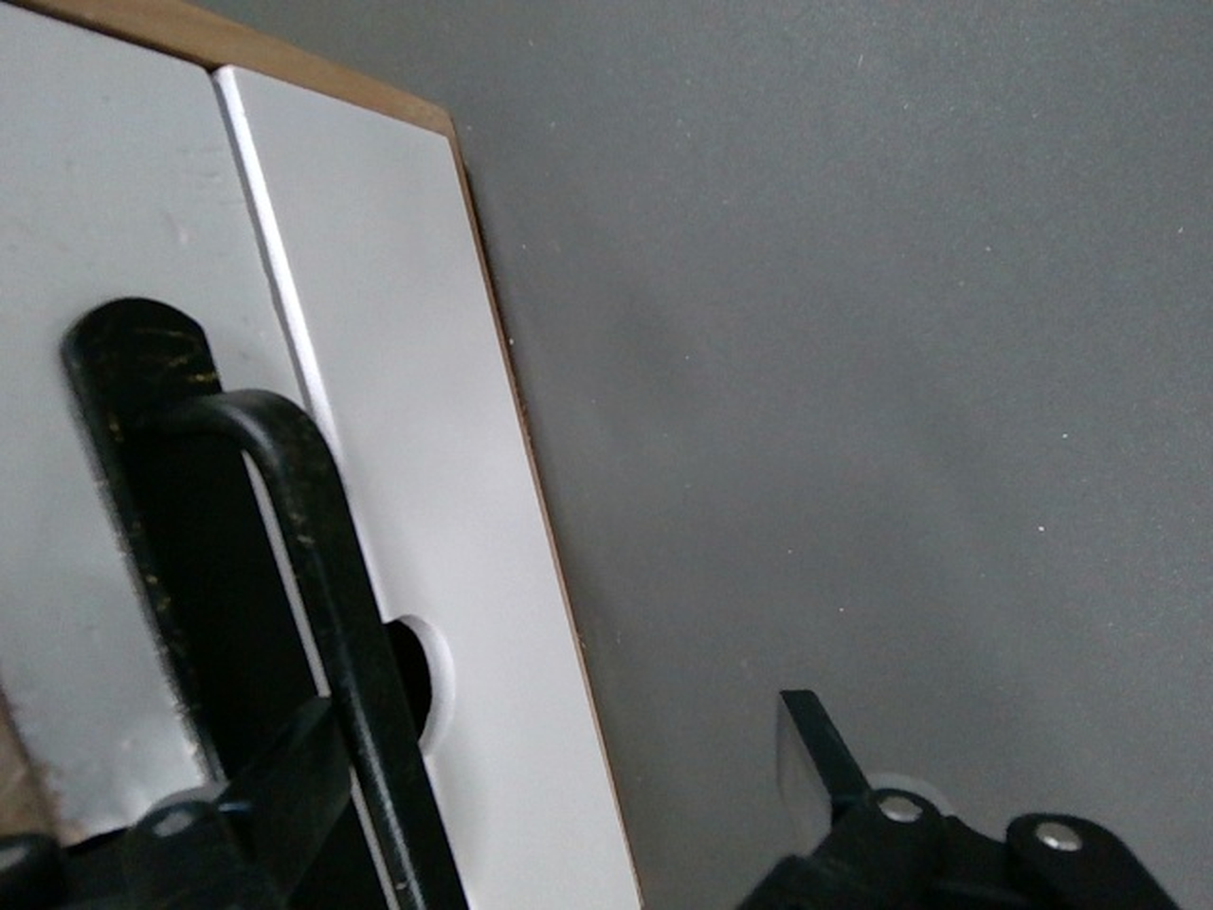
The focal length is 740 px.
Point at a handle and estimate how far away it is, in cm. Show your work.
Position in the image: (323, 569)
Opposite edges: (163, 647), (366, 578)
Apparent size = √((366 − 163)² + (647 − 578)²) = 214 px
Real size ≈ 3.9 cm
Depth = focal length × real size / apparent size = 740 × 3.9 / 214 = 13.5 cm
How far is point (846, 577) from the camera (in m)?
0.270
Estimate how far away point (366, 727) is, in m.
0.138
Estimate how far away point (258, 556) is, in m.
0.155
